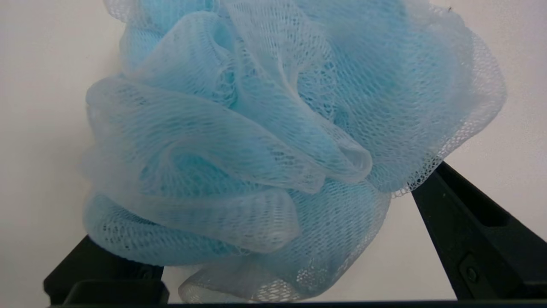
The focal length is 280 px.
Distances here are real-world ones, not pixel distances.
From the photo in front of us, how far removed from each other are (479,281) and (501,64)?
156 millimetres

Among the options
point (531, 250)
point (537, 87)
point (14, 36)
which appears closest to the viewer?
point (531, 250)

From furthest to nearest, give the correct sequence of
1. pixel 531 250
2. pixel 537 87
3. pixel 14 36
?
pixel 537 87 → pixel 14 36 → pixel 531 250

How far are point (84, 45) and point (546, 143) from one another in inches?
11.41

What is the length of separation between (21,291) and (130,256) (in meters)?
0.174

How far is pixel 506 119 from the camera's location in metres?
0.174

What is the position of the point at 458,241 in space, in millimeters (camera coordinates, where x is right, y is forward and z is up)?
(56, 82, -26)

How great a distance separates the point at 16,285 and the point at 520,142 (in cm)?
33.3

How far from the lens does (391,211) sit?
17.9 centimetres

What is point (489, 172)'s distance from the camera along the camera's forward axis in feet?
0.589

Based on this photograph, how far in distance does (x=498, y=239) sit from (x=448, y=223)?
1.7 centimetres

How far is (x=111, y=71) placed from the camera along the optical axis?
154 millimetres

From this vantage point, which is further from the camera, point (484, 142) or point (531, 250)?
point (484, 142)

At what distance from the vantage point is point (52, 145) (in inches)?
6.25

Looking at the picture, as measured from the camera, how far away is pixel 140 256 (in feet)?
0.218

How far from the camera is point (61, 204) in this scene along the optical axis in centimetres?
16.5

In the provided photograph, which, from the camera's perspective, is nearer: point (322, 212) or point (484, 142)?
point (322, 212)

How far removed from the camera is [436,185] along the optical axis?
9.3 centimetres

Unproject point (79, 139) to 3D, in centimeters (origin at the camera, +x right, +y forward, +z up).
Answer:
(-11.3, 15.9, 1.0)

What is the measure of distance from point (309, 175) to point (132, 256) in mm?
48

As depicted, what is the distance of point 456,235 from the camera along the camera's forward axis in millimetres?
84

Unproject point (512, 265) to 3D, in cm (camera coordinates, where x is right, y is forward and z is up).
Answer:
(5.6, 6.4, -2.6)

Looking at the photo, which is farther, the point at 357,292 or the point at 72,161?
the point at 357,292
